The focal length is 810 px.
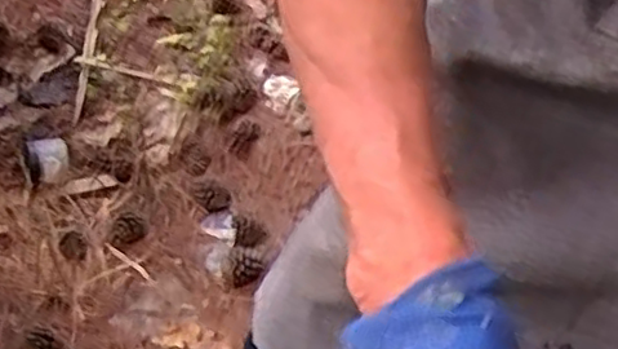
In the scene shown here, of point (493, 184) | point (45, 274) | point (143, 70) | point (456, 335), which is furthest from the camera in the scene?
point (143, 70)

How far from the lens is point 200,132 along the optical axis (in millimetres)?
1426

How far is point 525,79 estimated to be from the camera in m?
0.559

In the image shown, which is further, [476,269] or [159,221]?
[159,221]

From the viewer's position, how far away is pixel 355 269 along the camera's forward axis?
399mm

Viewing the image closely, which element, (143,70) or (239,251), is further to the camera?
(143,70)

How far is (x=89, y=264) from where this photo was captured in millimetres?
1151

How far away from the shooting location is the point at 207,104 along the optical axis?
1434 mm

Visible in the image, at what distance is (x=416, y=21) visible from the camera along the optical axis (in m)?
0.425

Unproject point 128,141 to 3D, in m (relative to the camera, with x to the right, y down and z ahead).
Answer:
(-0.304, -0.056, 1.350)

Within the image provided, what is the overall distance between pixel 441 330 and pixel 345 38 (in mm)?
150

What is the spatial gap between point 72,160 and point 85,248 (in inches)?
7.56

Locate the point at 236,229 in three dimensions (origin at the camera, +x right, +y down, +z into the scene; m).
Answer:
(-0.113, 0.086, 1.270)

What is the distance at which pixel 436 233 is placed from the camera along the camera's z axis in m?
0.382

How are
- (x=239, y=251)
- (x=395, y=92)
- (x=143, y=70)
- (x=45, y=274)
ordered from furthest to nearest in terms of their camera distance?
(x=143, y=70)
(x=239, y=251)
(x=45, y=274)
(x=395, y=92)

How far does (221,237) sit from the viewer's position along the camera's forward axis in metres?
1.251

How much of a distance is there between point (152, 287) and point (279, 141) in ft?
1.322

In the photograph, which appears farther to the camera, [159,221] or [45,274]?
[159,221]

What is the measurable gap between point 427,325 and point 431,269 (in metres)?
0.027

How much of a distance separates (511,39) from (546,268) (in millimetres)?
159

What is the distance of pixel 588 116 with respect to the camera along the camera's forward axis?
1.817 feet

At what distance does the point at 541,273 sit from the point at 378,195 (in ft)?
0.781

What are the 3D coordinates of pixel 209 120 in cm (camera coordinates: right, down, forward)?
(-17.7, -9.5, 144.7)
